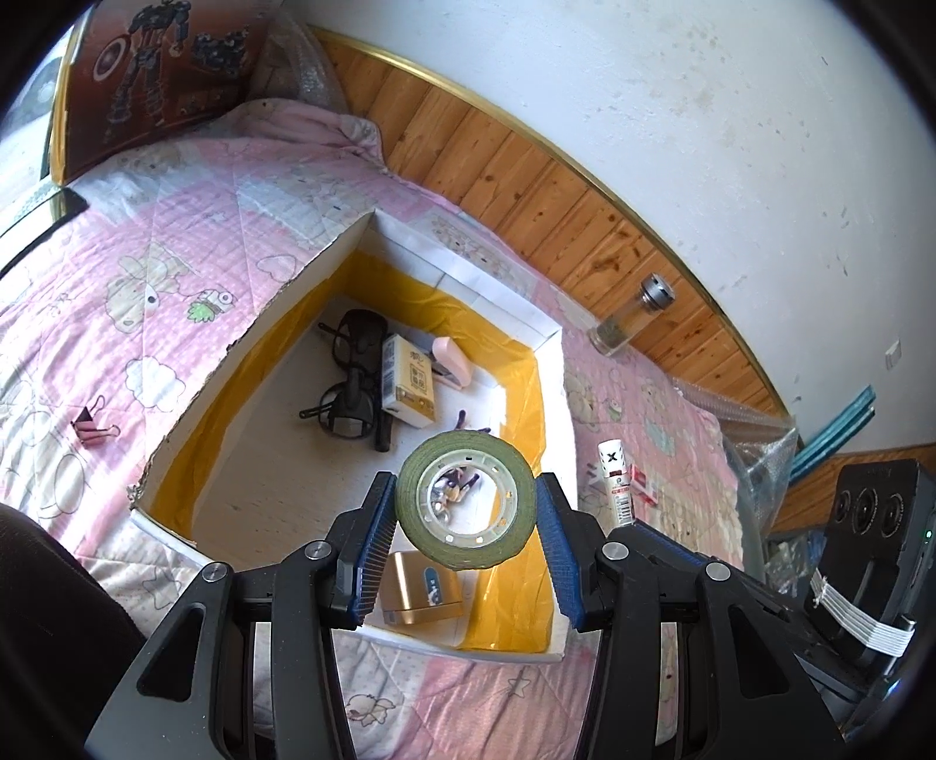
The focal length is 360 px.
What sign is the white tube @ column 615, row 480's horizontal offset from centre if leftward counts as positive, positive or negative?
Options: positive | negative
negative

After a left-right flip of the image, is the white tube @ column 615, row 480 to the left or right of the pink stapler @ column 451, row 360?
Options: right | left
left

If you spun the picture half a turn, which of the white tube @ column 615, row 480 or the pink stapler @ column 451, row 360 would sit lower in the frame?
Options: the pink stapler | the white tube
the pink stapler

Does the white tube @ column 615, row 480 fail to be nearer the lens than the tissue pack @ column 410, row 383?
Options: no | yes
no

